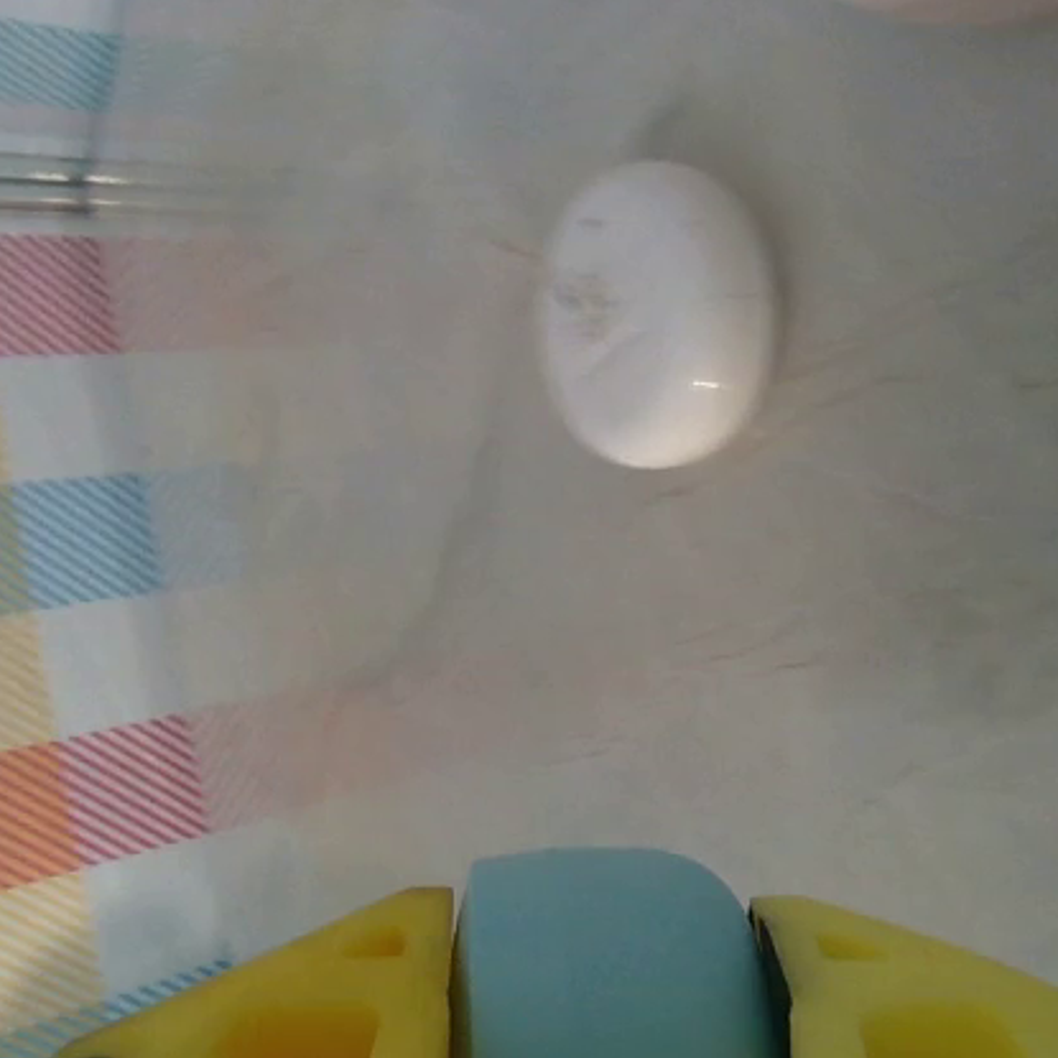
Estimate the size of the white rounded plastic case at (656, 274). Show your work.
True span: about 4.8 cm
Opposite edges: (656, 161), (656, 467)
Span in the image = 467 - 161 = 306 px
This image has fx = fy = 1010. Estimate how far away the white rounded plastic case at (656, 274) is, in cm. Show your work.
Distance = focal length * true span / span in the image = 1010 * 4.8 / 306 = 15.8 cm
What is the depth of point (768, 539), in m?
0.168
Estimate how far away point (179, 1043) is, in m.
0.065
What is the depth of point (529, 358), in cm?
22.4
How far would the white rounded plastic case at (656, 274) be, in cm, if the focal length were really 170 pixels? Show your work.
Distance = focal length * true span / span in the image = 170 * 4.8 / 306 = 2.7 cm
